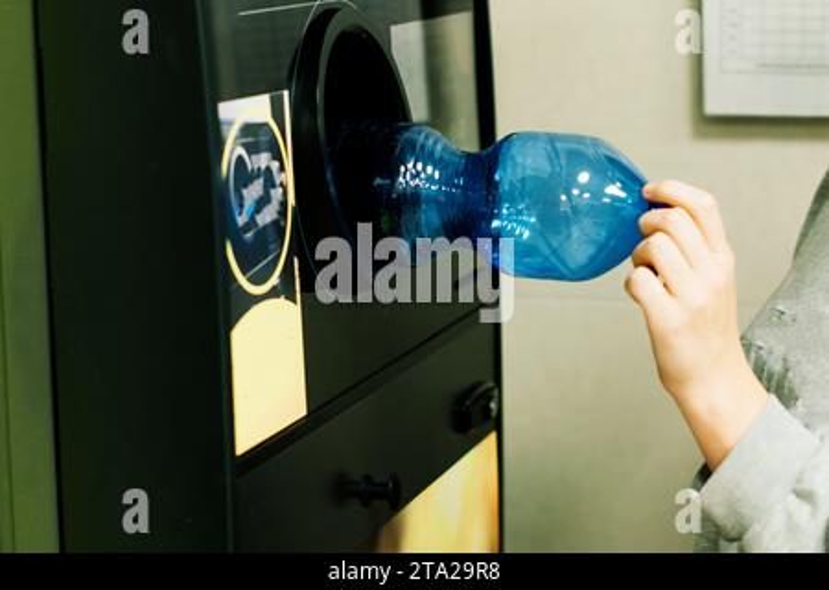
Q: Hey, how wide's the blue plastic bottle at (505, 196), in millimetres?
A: I'd put it at 90 millimetres.
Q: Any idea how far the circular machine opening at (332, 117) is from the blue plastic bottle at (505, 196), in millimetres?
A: Looks like 128 millimetres.
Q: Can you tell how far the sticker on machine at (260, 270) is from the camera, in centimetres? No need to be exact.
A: Roughly 128 centimetres from the viewpoint.
